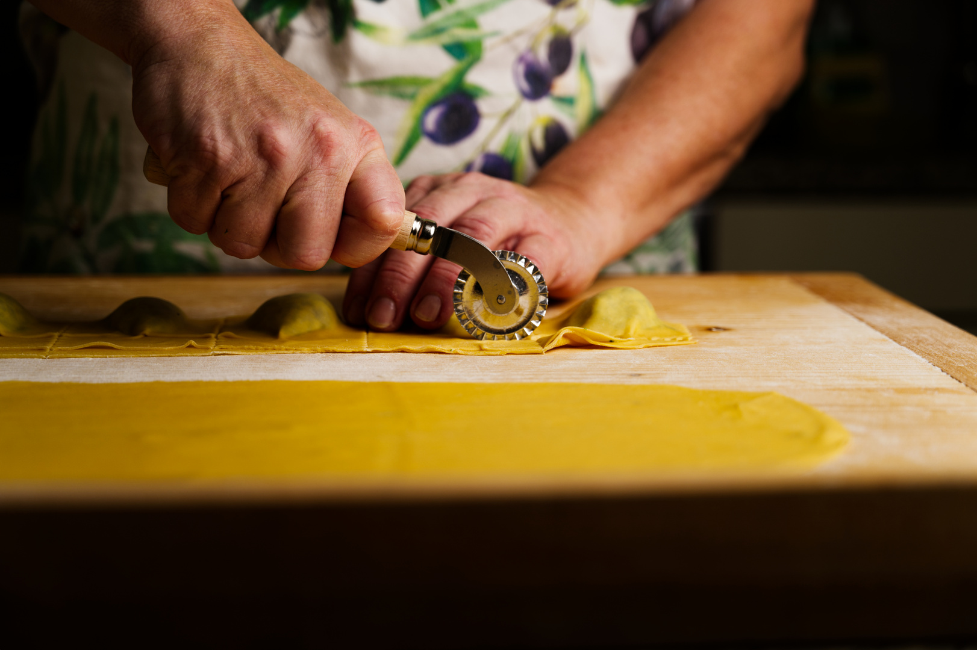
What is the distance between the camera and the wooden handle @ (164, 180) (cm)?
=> 42.6 centimeters
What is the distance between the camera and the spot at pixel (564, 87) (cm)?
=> 58.0 centimeters
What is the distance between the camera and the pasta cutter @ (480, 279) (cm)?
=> 44.0 centimeters
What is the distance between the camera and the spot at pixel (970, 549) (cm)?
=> 31.4 centimeters
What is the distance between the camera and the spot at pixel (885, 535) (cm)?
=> 31.1 centimeters
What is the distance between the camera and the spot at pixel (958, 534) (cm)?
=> 31.2 centimeters
